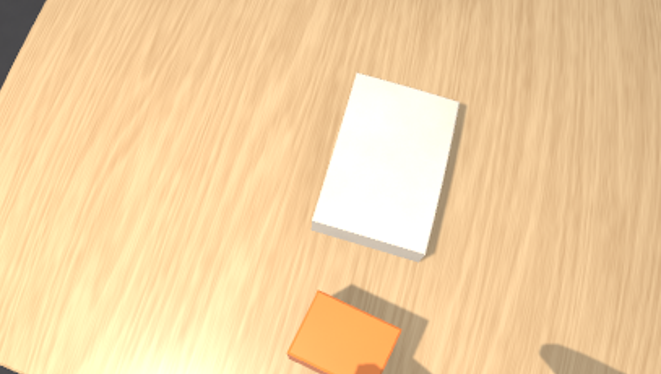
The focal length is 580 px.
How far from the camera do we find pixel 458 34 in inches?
16.07

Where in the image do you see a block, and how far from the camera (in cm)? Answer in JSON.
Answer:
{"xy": [343, 343], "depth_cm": 27.9}

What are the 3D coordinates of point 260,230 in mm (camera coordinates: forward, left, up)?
(352, 43, -26)

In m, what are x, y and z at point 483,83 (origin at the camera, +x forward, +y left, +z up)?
(0.395, -0.108, 0.072)

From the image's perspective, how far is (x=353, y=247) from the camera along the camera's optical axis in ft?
1.15

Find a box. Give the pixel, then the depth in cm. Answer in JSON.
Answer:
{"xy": [387, 168], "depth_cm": 34.6}

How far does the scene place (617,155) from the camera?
38.3cm

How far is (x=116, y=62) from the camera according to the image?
390 millimetres

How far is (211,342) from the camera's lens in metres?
0.33

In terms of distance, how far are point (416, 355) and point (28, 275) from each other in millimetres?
249

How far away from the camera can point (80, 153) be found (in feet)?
1.20

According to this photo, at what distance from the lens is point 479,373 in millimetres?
329

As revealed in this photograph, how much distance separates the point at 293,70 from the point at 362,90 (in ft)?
0.19

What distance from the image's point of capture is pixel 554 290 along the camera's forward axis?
13.70 inches
